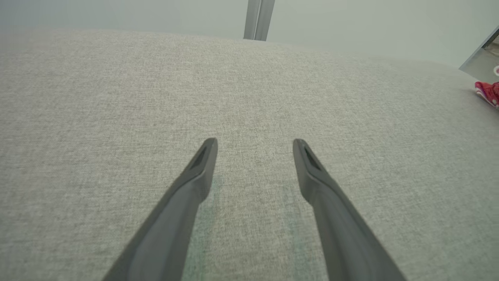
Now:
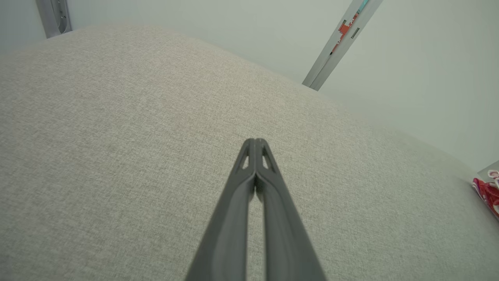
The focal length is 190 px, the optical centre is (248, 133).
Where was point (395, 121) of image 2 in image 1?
[362, 46]
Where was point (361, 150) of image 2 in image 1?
[333, 106]
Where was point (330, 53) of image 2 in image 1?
out of view
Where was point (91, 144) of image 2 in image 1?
out of view
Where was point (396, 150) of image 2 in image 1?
[379, 83]
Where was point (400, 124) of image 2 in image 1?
[367, 48]
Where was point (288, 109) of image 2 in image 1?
[199, 85]
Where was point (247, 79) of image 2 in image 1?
[124, 60]
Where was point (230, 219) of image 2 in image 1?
on the gripper
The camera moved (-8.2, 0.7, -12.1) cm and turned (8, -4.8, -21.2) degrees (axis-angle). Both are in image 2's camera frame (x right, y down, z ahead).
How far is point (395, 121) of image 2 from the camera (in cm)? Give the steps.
Match in image 1: (362, 46)
Lens distortion: small
Without the rotation = (362, 46) rotated by (-8, 4.8, 21.2) degrees = (400, 122)
Shift in x = 400 - 395 = 5 px, too small to triangulate
Depth by eye ≈ 79.4 cm
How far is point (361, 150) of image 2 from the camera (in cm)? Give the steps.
Match in image 1: (333, 106)
Lens distortion: small
Without the rotation = (333, 106) rotated by (-8, 4.8, 21.2) degrees = (352, 168)
Shift in y = 168 - 150 = 18 px
Pixels from centre = 168 - 133 = 35 px
Depth = (focal length * move down - pixels from centre * move ahead) / shift = (190 * 0.7 - 35 * (-12.1)) / 18 = (133 - (-423.5)) / 18 = 556.5 / 18 = 30.9 cm
